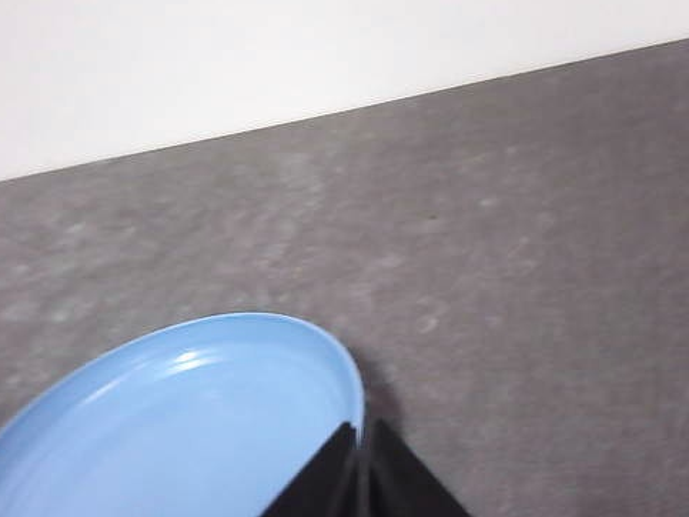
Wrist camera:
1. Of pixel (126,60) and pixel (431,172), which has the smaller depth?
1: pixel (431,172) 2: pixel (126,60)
1
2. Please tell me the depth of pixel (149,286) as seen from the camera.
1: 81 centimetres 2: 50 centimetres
2
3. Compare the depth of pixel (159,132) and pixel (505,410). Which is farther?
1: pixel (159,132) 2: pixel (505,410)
1
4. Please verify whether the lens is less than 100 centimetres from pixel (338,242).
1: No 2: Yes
2
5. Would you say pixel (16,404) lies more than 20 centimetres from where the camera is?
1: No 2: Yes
2
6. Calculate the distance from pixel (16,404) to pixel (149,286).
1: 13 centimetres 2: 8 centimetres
1
